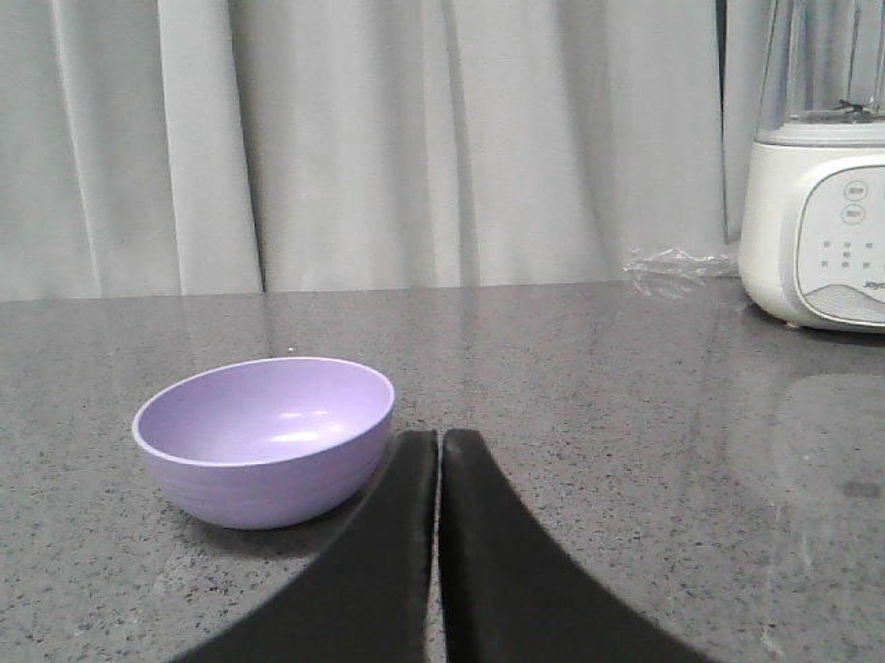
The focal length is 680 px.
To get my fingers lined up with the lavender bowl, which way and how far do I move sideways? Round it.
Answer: Around 4 in to the left.
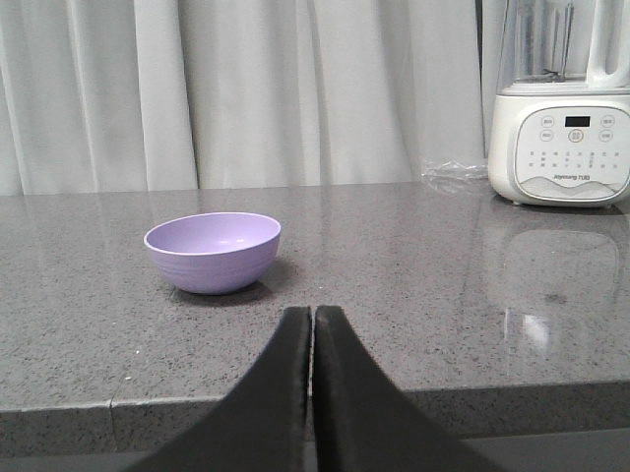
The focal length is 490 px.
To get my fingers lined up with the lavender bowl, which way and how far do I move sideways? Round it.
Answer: Around 3 in to the left.
